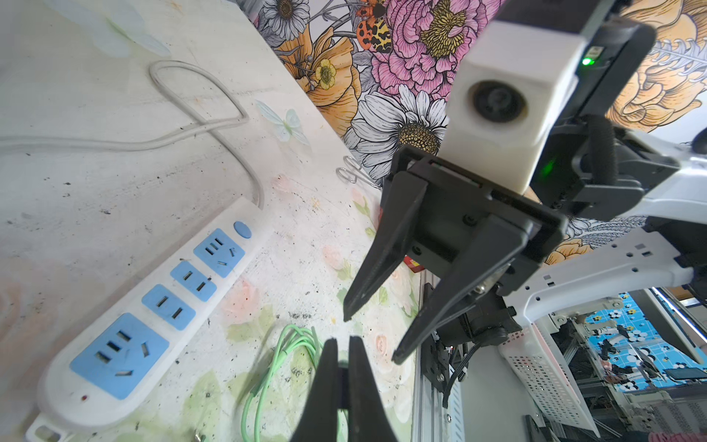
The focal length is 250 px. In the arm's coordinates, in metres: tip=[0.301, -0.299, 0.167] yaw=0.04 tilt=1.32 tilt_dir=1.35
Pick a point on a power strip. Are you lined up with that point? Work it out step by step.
Power strip: at (104, 373)
Where the gripper would land, going straight down: (186, 403)
Error right in the image ≈ -0.056 m
Error up in the image ≈ 0.006 m
Image right, in the arm's axes = (cos(yaw), sin(yaw)) = (cos(0.04), sin(0.04)) = (0.999, 0.040)
Image up, in the arm's axes = (-sin(yaw), cos(yaw)) = (-0.040, 0.999)
Move = error right × image right + error up × image up = -0.056 × (0.999, 0.040) + 0.006 × (-0.040, 0.999) = (-0.056, 0.004) m
Goal = tip + move = (0.301, -0.299) + (-0.056, 0.004) = (0.245, -0.295) m
Length of the move = √((-0.056)² + 0.004²) = 0.056 m
Lined up (within 0.02 m)? 0.056 ≥ 0.02, so no
